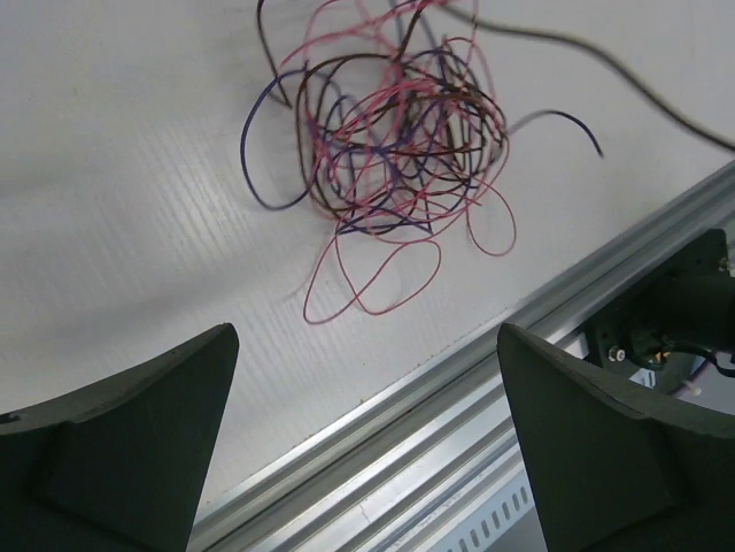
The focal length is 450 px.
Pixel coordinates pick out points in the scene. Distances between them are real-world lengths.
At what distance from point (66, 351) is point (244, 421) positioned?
9.5 cm

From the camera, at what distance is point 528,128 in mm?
294

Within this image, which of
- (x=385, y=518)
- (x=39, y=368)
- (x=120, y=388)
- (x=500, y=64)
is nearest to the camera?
(x=120, y=388)

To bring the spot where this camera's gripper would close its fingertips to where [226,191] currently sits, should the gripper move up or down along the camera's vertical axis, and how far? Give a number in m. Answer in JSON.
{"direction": "up", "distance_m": 0.067}

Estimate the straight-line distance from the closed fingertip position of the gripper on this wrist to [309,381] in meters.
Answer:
0.12

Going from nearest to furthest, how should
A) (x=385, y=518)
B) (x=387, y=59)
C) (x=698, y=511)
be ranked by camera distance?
(x=698, y=511), (x=387, y=59), (x=385, y=518)

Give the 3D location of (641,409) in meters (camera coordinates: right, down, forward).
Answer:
(0.050, 0.021, 0.074)

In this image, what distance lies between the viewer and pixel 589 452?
0.278 ft

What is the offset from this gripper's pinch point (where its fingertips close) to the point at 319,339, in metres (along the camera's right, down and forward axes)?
(-0.020, 0.013, 0.109)

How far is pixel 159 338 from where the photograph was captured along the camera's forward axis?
0.22 m

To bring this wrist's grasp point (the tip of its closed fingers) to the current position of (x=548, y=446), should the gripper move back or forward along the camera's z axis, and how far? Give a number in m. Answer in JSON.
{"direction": "back", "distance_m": 0.045}

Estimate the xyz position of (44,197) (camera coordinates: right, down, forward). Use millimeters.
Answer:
(-137, -41, 194)

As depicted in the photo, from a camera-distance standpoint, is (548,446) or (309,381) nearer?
(548,446)

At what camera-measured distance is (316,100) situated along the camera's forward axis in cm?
23.5

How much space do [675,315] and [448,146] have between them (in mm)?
254

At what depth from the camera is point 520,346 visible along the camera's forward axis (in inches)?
4.91

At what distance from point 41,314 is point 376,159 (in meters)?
0.18

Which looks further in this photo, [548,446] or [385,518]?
[385,518]

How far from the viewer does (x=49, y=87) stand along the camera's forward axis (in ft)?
0.62

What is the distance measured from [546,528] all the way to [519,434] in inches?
1.01

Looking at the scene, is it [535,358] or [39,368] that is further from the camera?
[39,368]

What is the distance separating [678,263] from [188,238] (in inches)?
16.23

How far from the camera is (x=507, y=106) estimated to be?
0.932 feet

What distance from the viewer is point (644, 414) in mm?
72

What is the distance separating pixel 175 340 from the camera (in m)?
0.23

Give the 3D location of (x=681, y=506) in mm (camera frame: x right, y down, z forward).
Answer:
(46, 30, 59)

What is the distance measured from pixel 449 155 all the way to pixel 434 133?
1.7 centimetres
